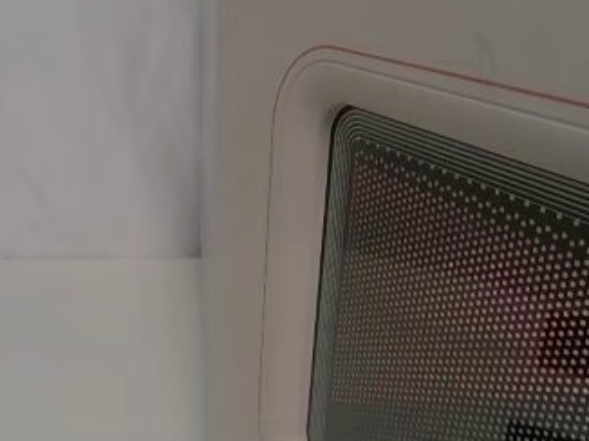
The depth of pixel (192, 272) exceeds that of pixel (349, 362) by 12.6 in.
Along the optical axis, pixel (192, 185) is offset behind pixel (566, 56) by 16.2 in.
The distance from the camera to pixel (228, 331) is 10.4 in.
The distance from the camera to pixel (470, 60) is 6.3 in.
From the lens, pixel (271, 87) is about 8.6 in away.
